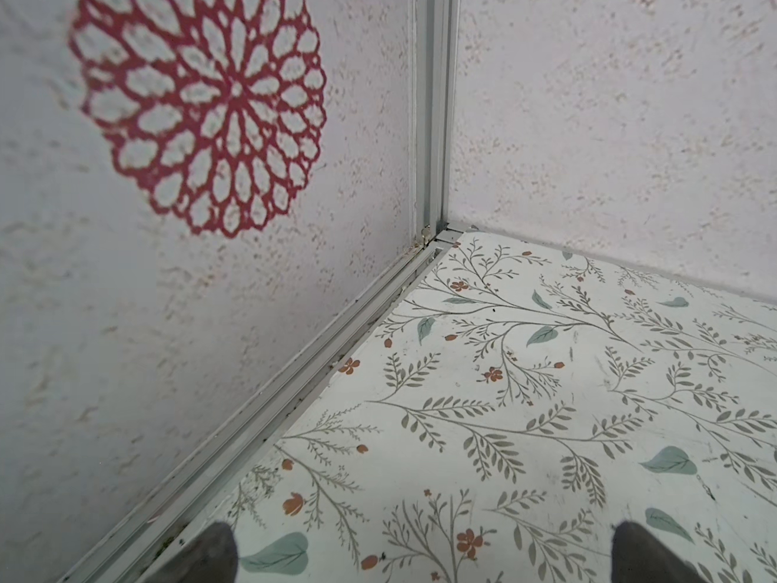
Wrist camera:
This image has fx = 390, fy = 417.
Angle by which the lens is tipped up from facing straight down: 55 degrees
